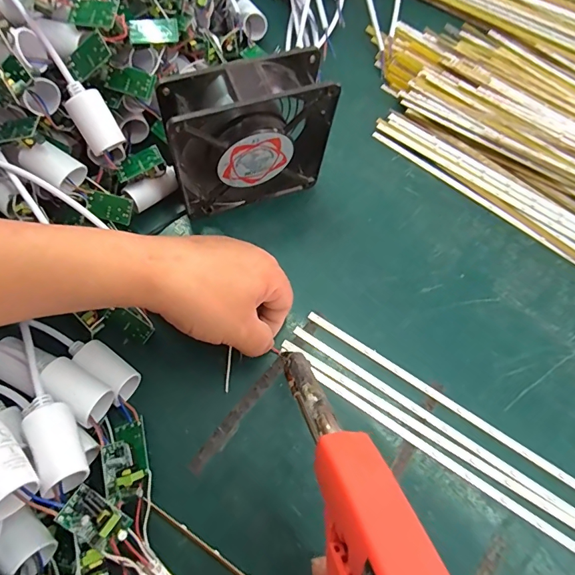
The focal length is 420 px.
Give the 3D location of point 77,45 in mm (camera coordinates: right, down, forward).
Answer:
(-158, -182, 291)

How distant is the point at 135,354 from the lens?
0.313 metres

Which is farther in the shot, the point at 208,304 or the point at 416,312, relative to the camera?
the point at 416,312

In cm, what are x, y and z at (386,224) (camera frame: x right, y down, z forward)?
(8.6, -5.7, 37.3)

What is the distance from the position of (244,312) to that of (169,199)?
0.156m

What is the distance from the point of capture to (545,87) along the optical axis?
427 millimetres

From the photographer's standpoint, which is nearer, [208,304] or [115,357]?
[208,304]

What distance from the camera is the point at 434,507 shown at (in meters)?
0.297

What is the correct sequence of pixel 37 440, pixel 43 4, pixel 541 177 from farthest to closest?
pixel 541 177, pixel 43 4, pixel 37 440

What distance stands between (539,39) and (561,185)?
0.201 meters

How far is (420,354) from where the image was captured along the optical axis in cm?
33.2

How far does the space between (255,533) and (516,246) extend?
1.017 feet

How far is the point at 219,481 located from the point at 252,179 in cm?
22.5

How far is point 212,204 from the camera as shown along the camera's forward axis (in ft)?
1.146

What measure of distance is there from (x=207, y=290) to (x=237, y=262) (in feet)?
0.084

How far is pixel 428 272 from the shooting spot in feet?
1.180

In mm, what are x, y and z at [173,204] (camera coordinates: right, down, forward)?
(-101, -74, 358)

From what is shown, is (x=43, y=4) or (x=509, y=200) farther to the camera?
(x=509, y=200)

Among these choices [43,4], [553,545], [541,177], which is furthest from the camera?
[541,177]

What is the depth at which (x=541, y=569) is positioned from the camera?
11.48 inches

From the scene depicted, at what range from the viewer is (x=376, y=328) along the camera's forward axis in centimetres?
33.7

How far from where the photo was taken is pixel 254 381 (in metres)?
0.312

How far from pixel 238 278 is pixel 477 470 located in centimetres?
21.8
